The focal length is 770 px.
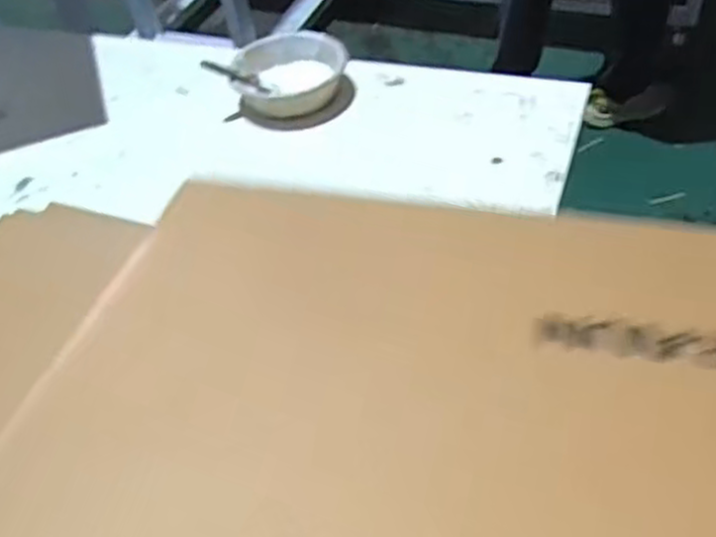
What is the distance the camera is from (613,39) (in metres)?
2.102

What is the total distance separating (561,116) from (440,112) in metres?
0.192

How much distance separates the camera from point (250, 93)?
1277 mm

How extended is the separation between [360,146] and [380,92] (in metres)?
0.130

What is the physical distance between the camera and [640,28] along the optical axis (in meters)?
2.128

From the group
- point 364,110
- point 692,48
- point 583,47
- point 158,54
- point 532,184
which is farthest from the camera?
point 692,48

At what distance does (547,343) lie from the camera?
1.717ft

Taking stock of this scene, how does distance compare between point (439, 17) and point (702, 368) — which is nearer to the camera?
point (702, 368)

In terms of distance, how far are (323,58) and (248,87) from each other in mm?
146

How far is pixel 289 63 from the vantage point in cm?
135.1

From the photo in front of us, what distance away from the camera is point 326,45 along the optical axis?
1.322 metres

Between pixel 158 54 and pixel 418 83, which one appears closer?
pixel 418 83

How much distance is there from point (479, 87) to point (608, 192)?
94.3 centimetres

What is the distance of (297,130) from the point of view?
1.273m

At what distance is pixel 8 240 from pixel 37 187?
0.432m

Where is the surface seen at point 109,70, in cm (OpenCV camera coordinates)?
(-46.4, -36.9, 143.6)

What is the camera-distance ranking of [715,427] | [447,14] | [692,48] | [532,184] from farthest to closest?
[447,14] → [692,48] → [532,184] → [715,427]

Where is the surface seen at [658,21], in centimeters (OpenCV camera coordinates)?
(83.9, -69.1, 212.9)

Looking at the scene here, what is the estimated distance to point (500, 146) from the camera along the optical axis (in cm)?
115.3

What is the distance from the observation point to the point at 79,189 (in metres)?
1.224

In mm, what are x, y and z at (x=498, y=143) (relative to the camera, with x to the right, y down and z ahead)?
(214, -190, 1161)

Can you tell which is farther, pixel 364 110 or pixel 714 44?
pixel 714 44

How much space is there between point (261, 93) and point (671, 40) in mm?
1727
